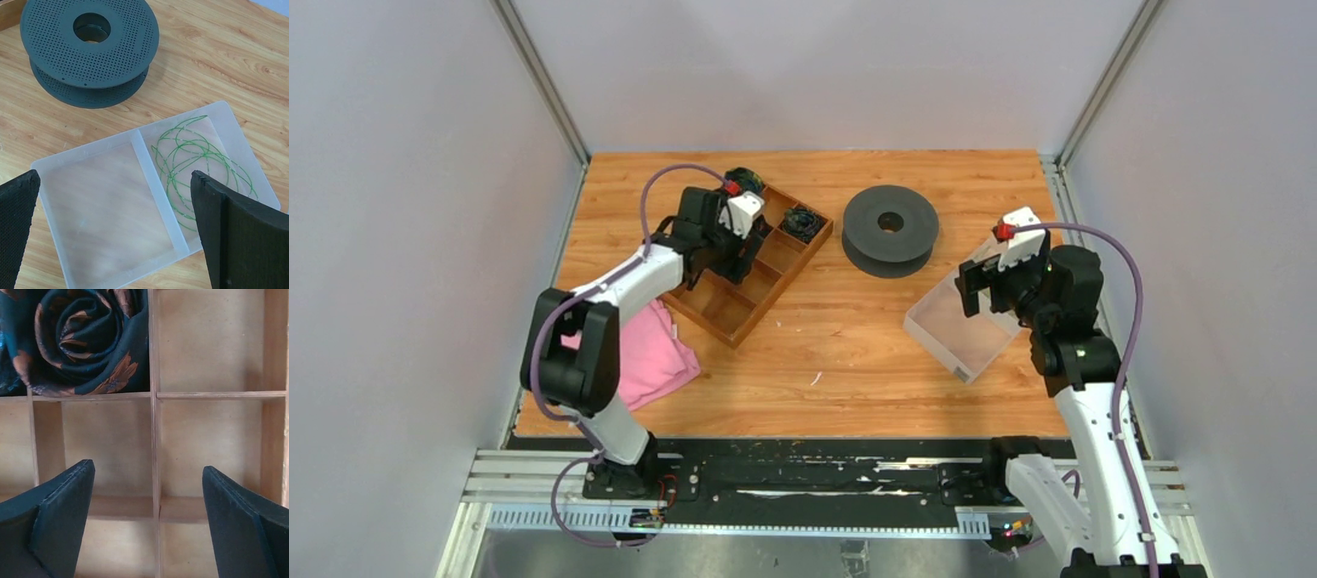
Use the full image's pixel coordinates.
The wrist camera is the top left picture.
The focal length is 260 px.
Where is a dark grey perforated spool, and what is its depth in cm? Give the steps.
Pixel: (89, 45)
Endpoints: (27, 54), (155, 54)
Size in the image = 155 - 27 = 128 px
True size ≈ 17.6 cm
Distance from the camera = focal length * true size / size in the image = 260 * 17.6 / 128 = 35.8 cm
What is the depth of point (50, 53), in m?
0.349
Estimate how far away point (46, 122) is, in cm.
38.9
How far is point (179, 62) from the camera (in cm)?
45.8
